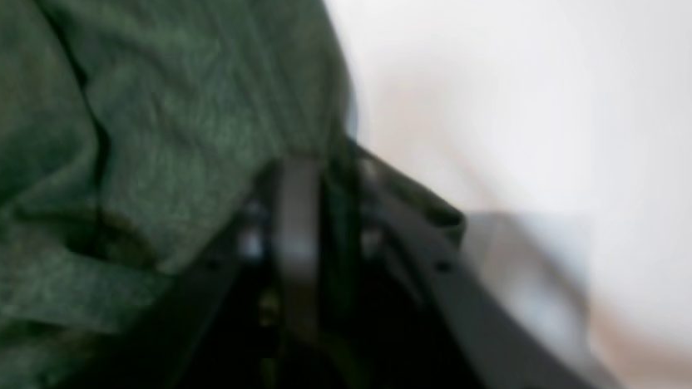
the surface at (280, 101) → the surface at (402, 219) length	46 millimetres
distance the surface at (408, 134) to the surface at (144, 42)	73 millimetres
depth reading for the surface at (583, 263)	124 millimetres
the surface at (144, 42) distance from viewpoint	119 millimetres
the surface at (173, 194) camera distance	123 millimetres
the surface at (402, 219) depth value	94 millimetres
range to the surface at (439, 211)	126 millimetres
